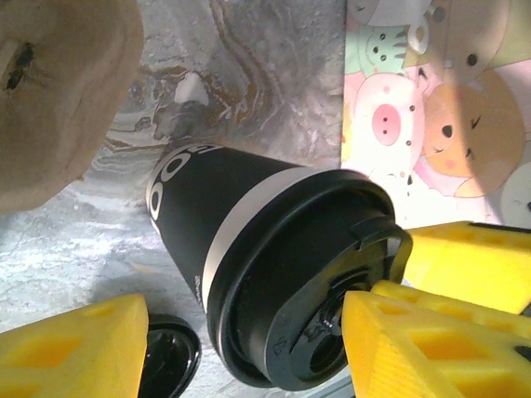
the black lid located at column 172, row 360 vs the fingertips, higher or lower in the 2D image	Lower.
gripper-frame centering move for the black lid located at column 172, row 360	4.6 centimetres to the left and 14.3 centimetres down.
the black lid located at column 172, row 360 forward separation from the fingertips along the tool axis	9.5 centimetres.
